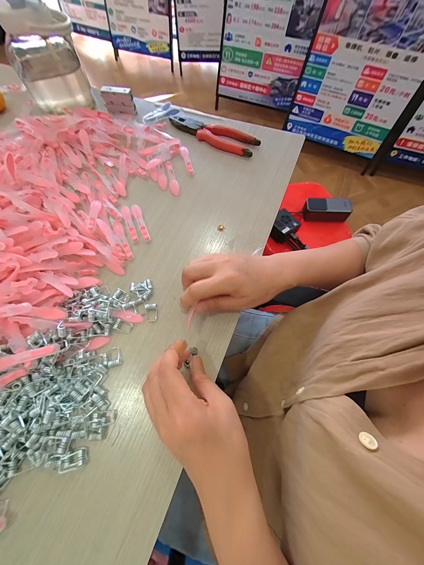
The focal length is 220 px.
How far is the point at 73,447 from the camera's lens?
232 millimetres

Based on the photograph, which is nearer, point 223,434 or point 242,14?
point 223,434

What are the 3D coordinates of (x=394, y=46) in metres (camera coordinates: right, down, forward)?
(0.910, -1.176, 1.084)

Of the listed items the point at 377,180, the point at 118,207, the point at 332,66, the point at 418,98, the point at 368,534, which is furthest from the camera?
the point at 377,180

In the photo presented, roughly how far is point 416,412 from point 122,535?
0.281 meters

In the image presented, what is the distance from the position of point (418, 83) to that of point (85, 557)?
1993 millimetres

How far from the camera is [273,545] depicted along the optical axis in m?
0.173

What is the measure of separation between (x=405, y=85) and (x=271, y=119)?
0.755 meters

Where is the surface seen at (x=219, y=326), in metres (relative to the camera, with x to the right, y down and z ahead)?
(0.010, 0.057, 0.281)

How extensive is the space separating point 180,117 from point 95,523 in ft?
1.964

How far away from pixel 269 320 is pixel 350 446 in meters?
0.246

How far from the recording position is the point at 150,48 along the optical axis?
1887 millimetres

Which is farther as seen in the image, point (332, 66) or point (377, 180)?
point (377, 180)

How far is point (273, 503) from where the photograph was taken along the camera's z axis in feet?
0.758

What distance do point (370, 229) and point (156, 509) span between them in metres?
0.445

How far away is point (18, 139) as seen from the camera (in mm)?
403

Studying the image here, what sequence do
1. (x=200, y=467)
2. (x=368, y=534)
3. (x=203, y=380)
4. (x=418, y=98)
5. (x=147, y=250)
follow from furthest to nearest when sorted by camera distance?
1. (x=418, y=98)
2. (x=147, y=250)
3. (x=203, y=380)
4. (x=200, y=467)
5. (x=368, y=534)

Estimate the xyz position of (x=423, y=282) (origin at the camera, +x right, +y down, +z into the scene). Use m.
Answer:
(0.178, 0.000, 0.183)

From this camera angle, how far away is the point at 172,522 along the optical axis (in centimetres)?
34.7

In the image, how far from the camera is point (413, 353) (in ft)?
0.527

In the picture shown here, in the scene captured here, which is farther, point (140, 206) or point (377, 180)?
point (377, 180)

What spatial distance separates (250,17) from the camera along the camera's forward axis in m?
1.253

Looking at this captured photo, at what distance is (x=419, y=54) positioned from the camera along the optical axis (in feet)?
3.538
